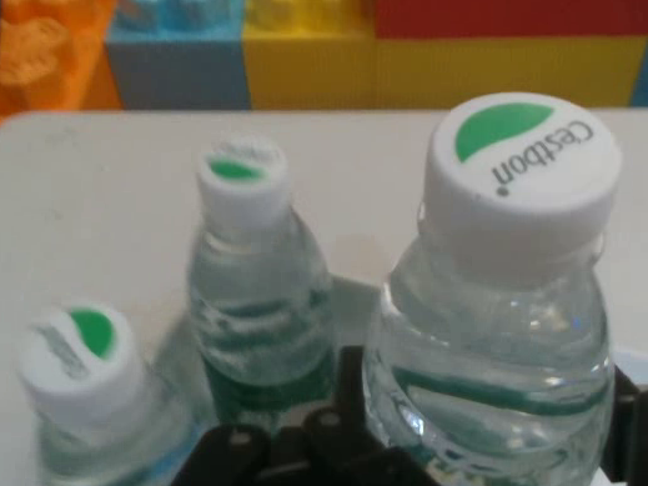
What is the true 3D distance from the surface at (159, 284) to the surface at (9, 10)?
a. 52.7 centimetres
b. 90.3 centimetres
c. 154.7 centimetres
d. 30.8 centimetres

a

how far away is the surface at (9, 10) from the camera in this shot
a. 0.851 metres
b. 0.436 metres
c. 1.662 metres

a

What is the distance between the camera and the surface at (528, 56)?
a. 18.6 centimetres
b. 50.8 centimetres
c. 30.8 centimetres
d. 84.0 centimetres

d

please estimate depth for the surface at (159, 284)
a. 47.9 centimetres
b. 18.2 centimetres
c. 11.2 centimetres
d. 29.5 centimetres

a

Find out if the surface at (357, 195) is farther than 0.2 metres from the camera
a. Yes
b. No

a

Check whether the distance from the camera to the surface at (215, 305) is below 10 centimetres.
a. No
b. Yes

a

